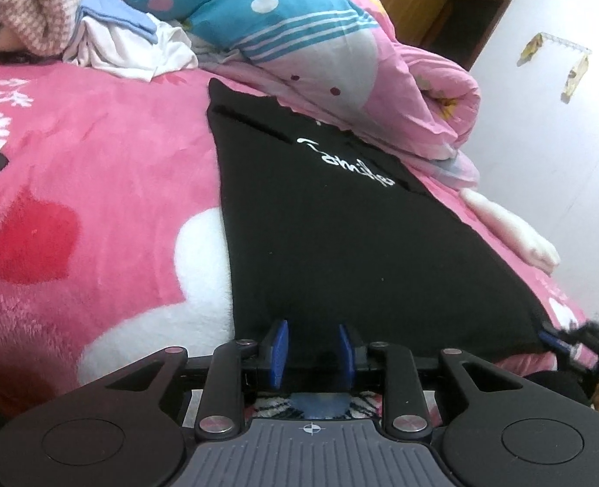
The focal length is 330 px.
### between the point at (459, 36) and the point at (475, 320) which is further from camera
point at (459, 36)

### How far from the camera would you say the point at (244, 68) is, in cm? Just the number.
62.8

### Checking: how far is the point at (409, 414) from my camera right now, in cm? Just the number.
6.2

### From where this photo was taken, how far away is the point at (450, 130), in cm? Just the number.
73.5

